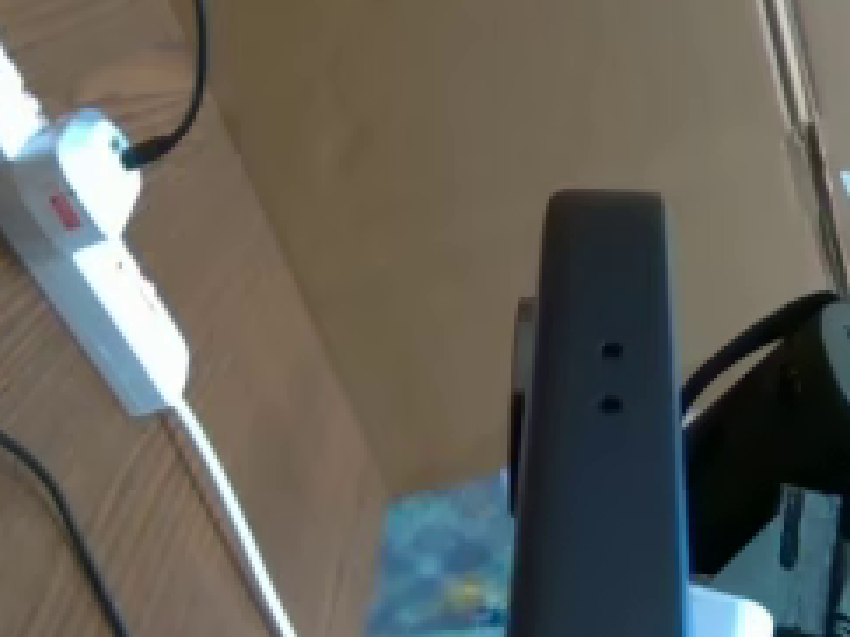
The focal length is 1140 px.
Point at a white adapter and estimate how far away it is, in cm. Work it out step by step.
Location: (50, 180)
Edges: (12, 243), (124, 165)
Span in pixels = sqrt((124 - 12)^2 + (243 - 165)^2) = 136 px
Real span ≈ 6.3 cm
Distance from the camera = focal length * real span / span in pixels = 1140 * 6.3 / 136 = 52.8 cm
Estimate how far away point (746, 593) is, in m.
0.188
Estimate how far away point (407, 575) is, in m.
1.130
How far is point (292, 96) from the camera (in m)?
0.897
